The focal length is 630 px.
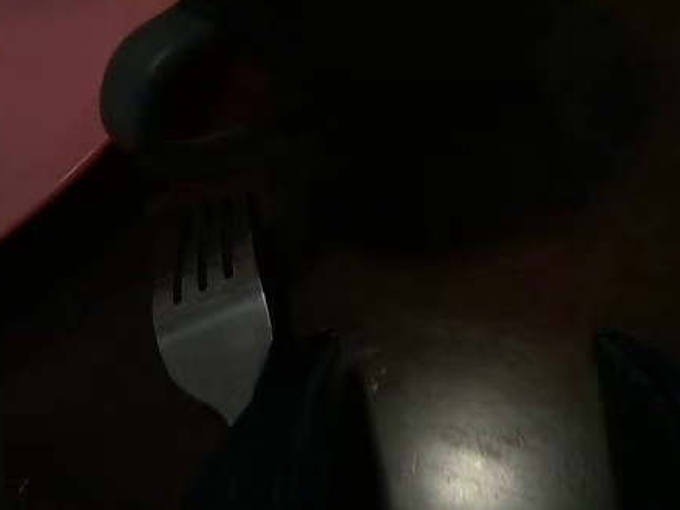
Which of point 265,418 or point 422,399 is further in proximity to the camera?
point 422,399

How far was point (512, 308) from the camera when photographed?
118mm

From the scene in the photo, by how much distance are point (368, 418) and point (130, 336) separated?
0.053 meters

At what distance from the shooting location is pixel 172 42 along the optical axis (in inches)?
4.36

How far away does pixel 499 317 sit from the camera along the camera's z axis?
118 millimetres

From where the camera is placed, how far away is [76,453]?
124 millimetres

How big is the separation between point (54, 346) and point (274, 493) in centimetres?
8.5

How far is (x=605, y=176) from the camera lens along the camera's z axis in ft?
0.419

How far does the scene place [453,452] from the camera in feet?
0.356

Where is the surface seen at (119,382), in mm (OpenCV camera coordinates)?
(-44, 26, 130)

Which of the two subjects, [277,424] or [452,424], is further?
[452,424]

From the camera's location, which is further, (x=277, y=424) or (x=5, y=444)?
(x=5, y=444)

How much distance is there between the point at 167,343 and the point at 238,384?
0.059 feet

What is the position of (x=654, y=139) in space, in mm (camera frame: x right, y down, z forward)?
(66, -24, 129)

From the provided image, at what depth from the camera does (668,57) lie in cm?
13.8

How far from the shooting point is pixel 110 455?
12.2 cm

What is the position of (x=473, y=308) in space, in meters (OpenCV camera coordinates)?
(0.026, 0.011, 0.120)

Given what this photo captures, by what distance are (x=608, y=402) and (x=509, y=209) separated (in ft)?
0.163

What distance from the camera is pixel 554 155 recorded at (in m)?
0.133

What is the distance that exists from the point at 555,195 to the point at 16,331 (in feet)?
0.383

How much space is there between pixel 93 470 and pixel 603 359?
0.307 ft
